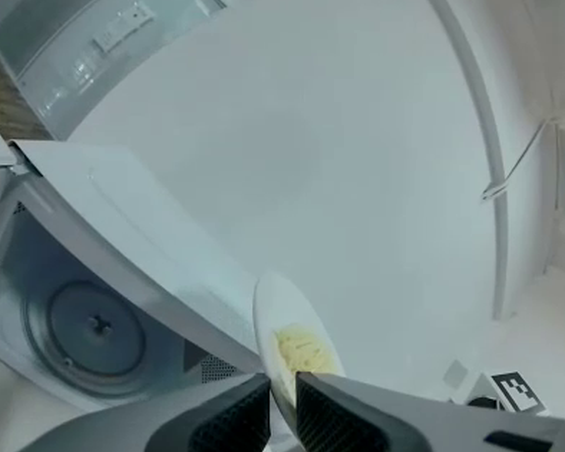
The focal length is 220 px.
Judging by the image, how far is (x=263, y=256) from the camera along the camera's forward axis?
0.601 m

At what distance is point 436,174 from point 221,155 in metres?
0.732

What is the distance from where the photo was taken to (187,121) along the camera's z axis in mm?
481

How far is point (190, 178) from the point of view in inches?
20.04

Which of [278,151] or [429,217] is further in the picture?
[429,217]

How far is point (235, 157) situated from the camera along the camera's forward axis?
1.730 feet

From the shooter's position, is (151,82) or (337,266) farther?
(337,266)

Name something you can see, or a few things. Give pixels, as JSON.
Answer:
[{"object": "plate", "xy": [278, 310]}, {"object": "food", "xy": [306, 355]}]

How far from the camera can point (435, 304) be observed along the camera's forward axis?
89.5 centimetres

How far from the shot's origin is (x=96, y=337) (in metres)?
0.240

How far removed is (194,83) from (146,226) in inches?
16.90

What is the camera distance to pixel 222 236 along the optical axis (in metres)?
0.558

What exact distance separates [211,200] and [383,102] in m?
0.569

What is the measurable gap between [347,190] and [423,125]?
1.230ft

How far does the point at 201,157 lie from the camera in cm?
50.7

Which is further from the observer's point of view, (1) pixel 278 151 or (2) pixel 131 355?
(1) pixel 278 151

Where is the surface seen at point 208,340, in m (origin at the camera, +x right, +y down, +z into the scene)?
(-0.073, 0.109, 0.184)

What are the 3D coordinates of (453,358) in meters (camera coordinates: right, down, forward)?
(1.328, 0.956, 1.186)
